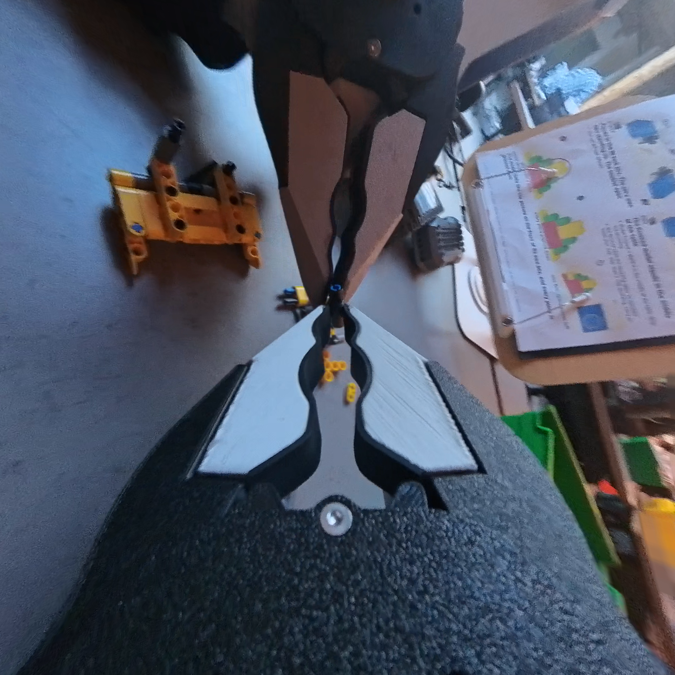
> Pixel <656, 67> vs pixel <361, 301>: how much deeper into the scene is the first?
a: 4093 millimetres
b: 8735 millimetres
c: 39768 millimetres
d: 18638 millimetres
a: 4093 millimetres
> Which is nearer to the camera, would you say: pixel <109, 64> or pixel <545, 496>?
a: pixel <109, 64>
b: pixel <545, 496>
b: pixel <545, 496>
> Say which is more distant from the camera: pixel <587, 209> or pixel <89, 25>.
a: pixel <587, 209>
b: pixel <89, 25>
a: pixel <587, 209>
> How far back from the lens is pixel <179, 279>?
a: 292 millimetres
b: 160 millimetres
b: 160 millimetres
